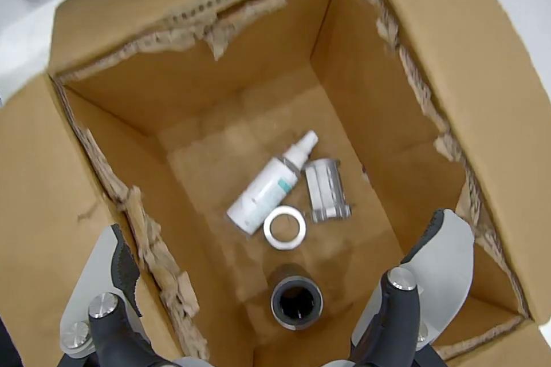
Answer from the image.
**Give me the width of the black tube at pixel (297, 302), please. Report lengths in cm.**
5.1

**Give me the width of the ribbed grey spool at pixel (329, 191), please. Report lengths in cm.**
3.8

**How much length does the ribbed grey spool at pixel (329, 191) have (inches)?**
2.6

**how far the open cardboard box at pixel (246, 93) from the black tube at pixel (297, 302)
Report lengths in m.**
0.250

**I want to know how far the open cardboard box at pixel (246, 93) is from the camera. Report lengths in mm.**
334

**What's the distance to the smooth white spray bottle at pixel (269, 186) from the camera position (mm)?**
303

